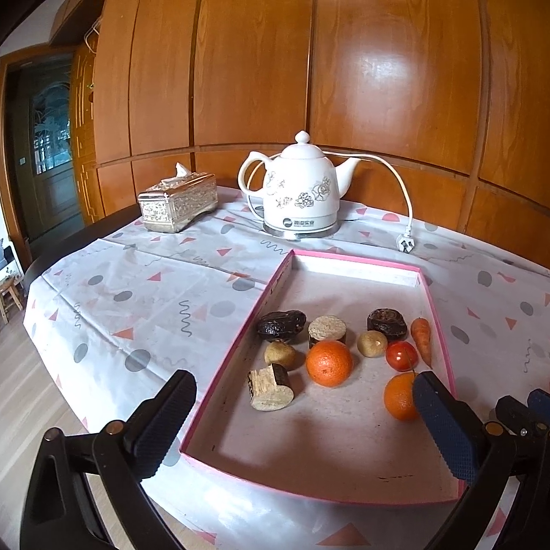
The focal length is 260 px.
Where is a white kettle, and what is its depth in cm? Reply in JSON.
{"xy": [302, 190], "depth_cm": 42.5}
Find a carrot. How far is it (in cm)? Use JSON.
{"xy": [419, 329], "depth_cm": 25.4}
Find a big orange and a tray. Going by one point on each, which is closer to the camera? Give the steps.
Big orange: pixel (328, 359), depth ≈ 19.8 cm
Tray: pixel (335, 444), depth ≈ 17.1 cm
Depths: 17.1 < 19.8
Closer to the camera: tray
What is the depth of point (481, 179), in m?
0.430
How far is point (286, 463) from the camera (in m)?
0.158
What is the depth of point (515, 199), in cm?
40.5
